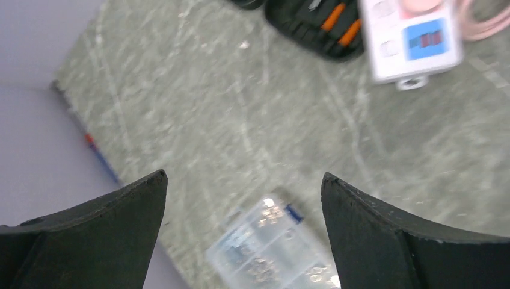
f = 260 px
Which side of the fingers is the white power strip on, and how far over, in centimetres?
right 16.5 centimetres
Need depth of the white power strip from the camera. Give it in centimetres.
25.9 centimetres
